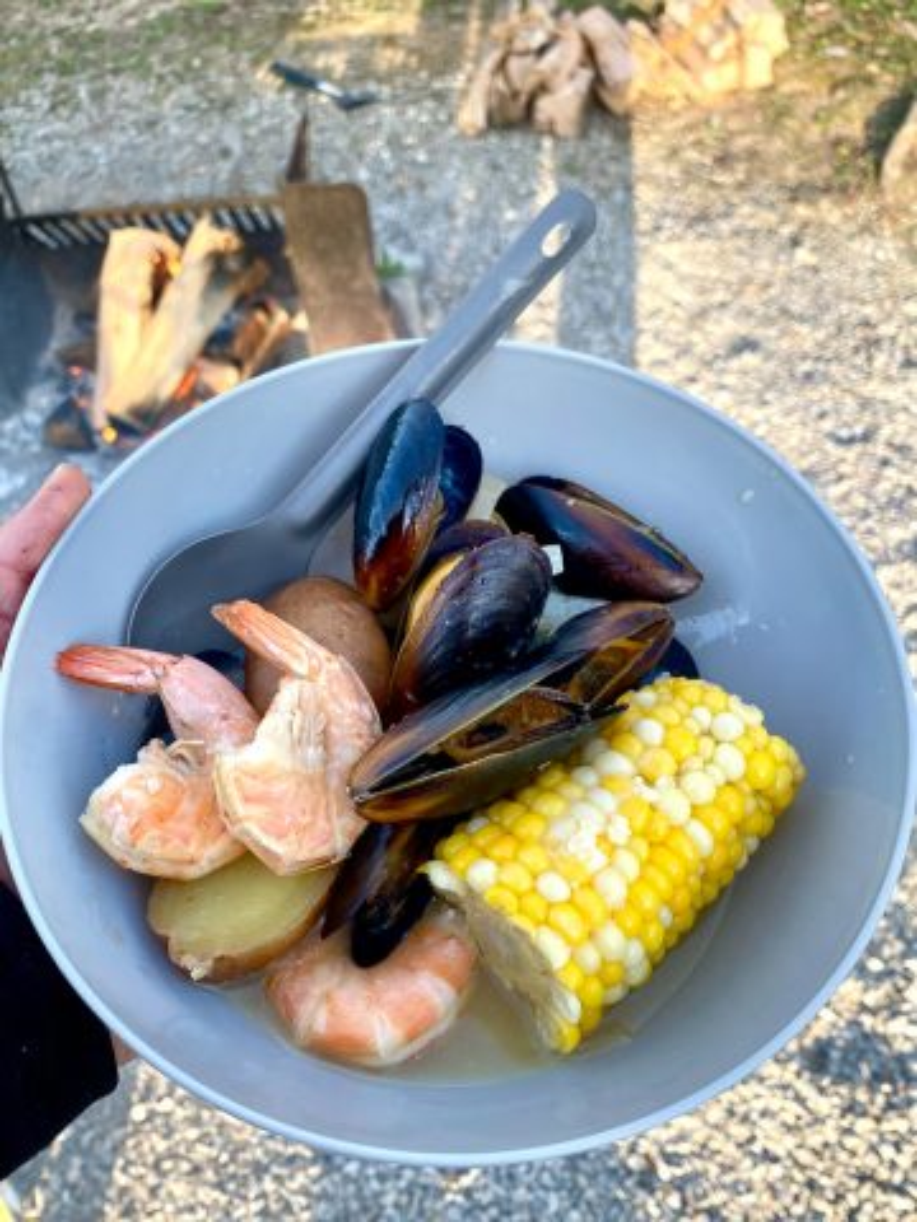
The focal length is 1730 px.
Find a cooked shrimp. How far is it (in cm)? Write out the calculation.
Pixel: (296, 749)
Edges: (289, 625), (299, 869)
Size in pixels = √((299 − 289)² + (869 − 625)²) = 244 px
Real size ≈ 5.3 cm
Depth = focal length × real size ÷ size in pixels = 1730 × 5.3 ÷ 244 = 37.6 cm
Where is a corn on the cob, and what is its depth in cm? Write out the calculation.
Pixel: (617, 849)
Edges: (492, 968), (760, 711)
Size in pixels = √((760 − 492)² + (968 − 711)²) = 371 px
Real size ≈ 8.3 cm
Depth = focal length × real size ÷ size in pixels = 1730 × 8.3 ÷ 371 = 38.7 cm
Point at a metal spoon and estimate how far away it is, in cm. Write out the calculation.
Pixel: (347, 456)
Edges: (154, 645), (592, 207)
Size in pixels = √((592 − 154)² + (645 − 207)²) = 619 px
Real size ≈ 15.2 cm
Depth = focal length × real size ÷ size in pixels = 1730 × 15.2 ÷ 619 = 42.5 cm
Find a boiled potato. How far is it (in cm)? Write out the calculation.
Pixel: (235, 917)
Edges: (159, 935), (327, 892)
Size in pixels = √((327 − 159)² + (935 − 892)²) = 173 px
Real size ≈ 3.8 cm
Depth = focal length × real size ÷ size in pixels = 1730 × 3.8 ÷ 173 = 38.0 cm
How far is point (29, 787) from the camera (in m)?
0.373
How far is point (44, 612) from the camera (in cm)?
39.1
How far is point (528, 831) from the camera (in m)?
0.386
